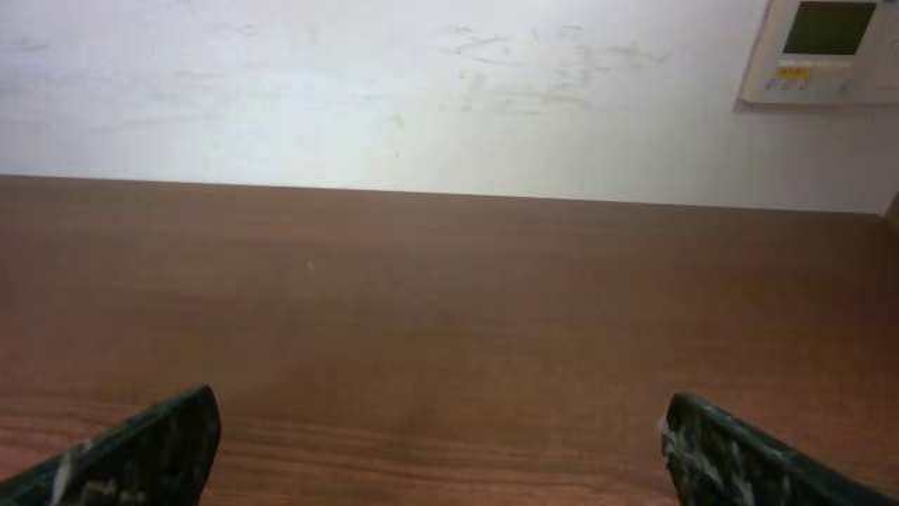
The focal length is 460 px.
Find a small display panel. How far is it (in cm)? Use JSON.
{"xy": [828, 49], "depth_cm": 50.2}
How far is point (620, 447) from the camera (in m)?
0.286
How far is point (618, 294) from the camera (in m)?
0.432
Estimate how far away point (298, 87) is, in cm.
56.4
